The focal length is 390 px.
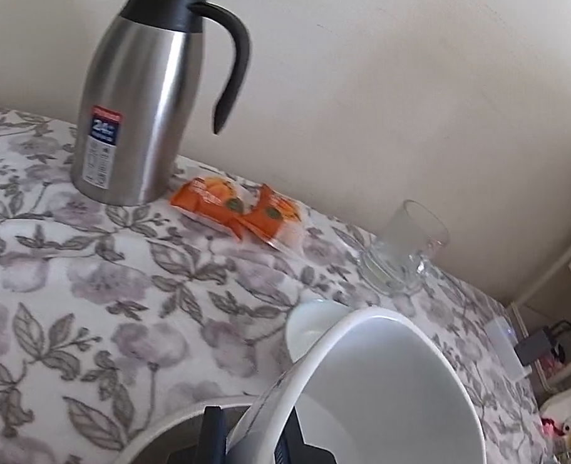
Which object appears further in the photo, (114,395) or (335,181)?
(335,181)

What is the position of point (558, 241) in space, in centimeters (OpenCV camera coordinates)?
(57.2, -1.7, 66.4)

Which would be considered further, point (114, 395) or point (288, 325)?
point (288, 325)

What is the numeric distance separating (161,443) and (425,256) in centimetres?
37.5

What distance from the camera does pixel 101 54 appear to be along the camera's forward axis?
33.0 centimetres

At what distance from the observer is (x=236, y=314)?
0.373 m

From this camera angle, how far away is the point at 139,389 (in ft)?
0.887

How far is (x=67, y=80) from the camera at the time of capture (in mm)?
487

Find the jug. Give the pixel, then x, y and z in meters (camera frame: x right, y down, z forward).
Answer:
[141,102], at (-0.138, -0.136, 0.353)

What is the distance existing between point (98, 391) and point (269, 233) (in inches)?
10.34

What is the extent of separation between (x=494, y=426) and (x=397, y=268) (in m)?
0.262

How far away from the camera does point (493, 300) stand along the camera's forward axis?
68.7 cm

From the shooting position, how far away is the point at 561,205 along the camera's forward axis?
2.020 feet

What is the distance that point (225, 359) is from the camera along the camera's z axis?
329 millimetres

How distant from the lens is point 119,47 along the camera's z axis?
32.4 centimetres

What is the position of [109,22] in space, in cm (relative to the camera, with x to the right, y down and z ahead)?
(-22.9, -31.3, 44.7)

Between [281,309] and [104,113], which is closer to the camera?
[104,113]

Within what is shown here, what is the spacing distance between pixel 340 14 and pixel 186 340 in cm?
45.0
